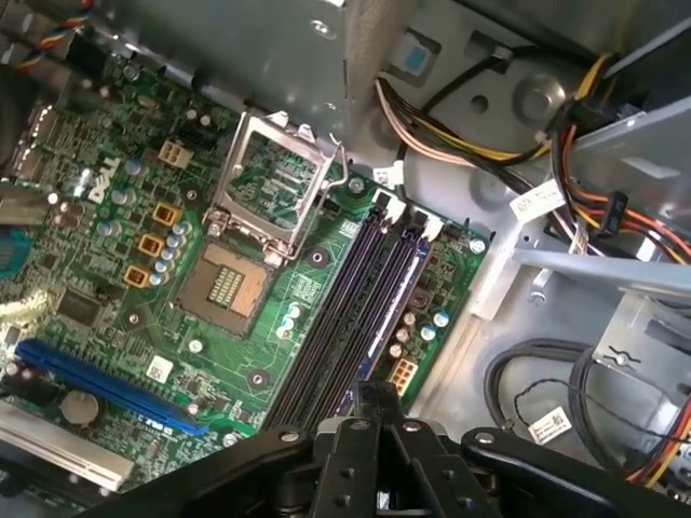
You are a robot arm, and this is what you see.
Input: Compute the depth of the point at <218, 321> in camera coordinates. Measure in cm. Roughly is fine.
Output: 23 cm.
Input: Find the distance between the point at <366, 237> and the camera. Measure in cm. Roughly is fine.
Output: 22 cm.
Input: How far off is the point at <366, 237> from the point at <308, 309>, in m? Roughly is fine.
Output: 0.05 m.
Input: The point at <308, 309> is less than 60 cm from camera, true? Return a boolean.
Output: True
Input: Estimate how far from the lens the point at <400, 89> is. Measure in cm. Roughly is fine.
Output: 23 cm.
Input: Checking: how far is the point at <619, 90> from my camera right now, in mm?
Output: 181 mm.
